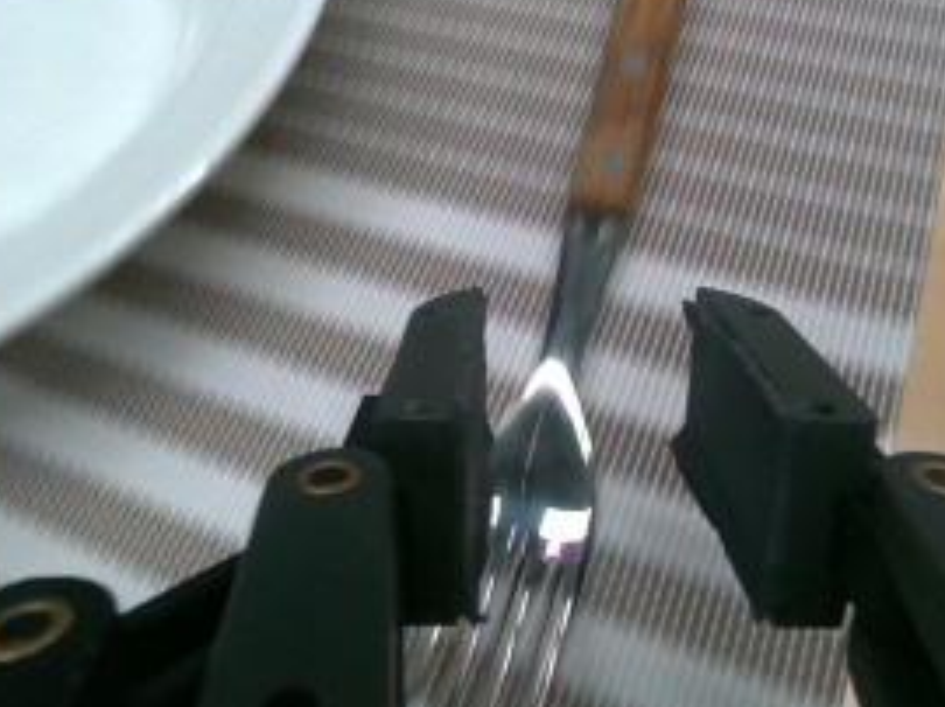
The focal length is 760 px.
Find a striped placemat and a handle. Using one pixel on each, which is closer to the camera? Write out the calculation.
Striped placemat: at (75, 460), depth ≈ 14.8 cm
Handle: at (631, 75), depth ≈ 16.8 cm
Comparison: 14.8 < 16.8
Closer to the camera: striped placemat
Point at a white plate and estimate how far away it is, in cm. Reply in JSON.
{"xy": [43, 40], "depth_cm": 19.9}
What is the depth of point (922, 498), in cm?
6.6
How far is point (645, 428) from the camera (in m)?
0.138
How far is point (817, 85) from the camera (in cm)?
17.0
